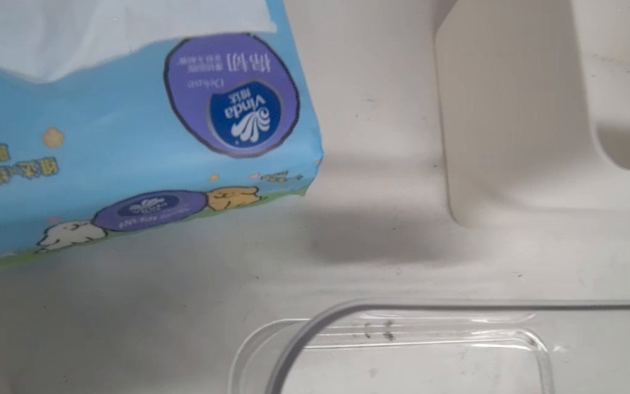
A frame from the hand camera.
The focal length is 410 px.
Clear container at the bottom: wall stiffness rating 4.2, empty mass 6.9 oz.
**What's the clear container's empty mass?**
6.9 oz

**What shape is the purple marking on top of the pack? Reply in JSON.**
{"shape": "oval"}

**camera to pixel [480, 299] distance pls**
I'd say 0.218 meters.

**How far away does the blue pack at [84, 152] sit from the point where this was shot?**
Close to 0.131 meters.

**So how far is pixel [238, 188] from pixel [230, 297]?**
approx 0.053 meters

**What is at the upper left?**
It is a blue pack of Vinda tissues.

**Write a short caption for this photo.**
A pack of tissues sits on a white surface near plain containers.

